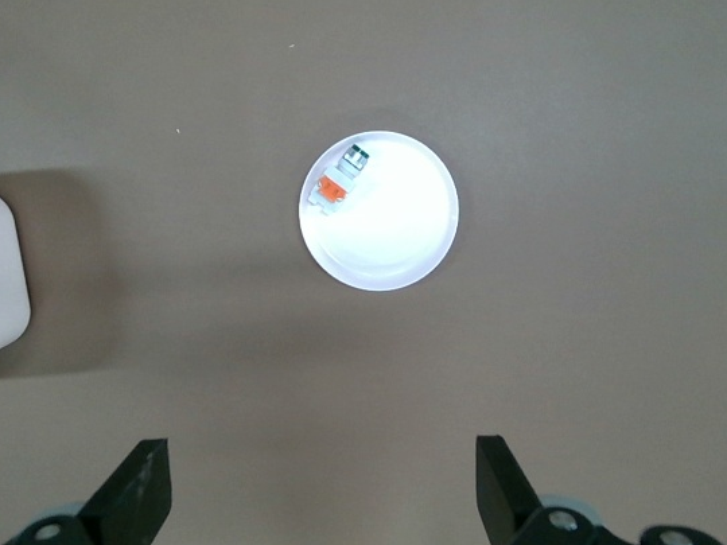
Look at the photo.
- Is the point at x=629, y=507 less than 2000 millimeters from the camera?
(a) No (b) Yes
- (b) Yes
- What's the spatial distance between the point at x=286, y=155 and the point at x=115, y=447?
(a) 815 millimeters (b) 441 millimeters
- (b) 441 millimeters
- The point at x=451, y=400 is how far from the camera?
(a) 302 millimeters (b) 444 millimeters (c) 652 millimeters (d) 206 millimeters
- (c) 652 millimeters
- What is the direct line distance between the point at x=350, y=109 and the point at x=446, y=455?
(a) 185 millimeters (b) 286 millimeters (c) 442 millimeters
- (c) 442 millimeters
- Depth reading at the point at x=350, y=109?
(a) 2347 millimeters (b) 1187 millimeters (c) 600 millimeters (d) 304 millimeters
- (c) 600 millimeters
